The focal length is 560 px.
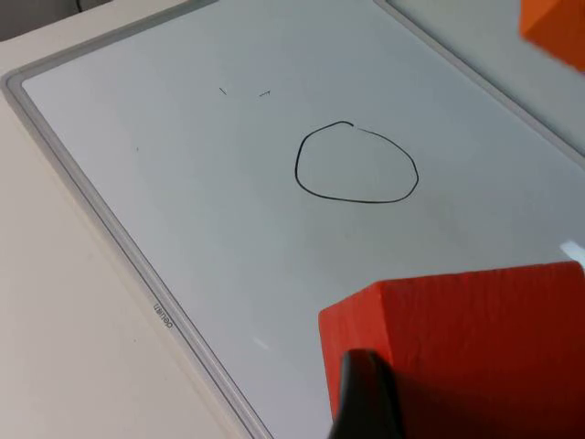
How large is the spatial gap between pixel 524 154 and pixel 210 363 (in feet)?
1.104

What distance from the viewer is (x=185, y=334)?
1.316ft

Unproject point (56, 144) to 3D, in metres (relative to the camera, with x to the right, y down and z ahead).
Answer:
(-0.206, -0.073, 0.485)

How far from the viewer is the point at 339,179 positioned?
48.2 cm

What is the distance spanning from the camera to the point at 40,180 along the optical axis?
467mm

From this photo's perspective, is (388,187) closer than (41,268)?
No

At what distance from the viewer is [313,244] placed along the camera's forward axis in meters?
0.446

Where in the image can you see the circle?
(356, 164)

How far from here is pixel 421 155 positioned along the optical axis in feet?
1.655

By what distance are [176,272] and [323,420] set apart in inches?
6.02

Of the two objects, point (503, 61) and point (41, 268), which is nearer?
point (41, 268)

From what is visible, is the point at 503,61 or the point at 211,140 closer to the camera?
the point at 211,140

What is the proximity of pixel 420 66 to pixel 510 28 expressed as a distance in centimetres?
13.4

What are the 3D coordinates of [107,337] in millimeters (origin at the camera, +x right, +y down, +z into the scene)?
(-133, 76, 398)

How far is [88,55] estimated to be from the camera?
1.801ft

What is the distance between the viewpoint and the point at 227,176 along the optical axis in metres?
0.477

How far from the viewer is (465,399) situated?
0.365 ft

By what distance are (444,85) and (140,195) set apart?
312 millimetres

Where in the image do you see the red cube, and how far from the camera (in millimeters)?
(466, 351), 114 millimeters
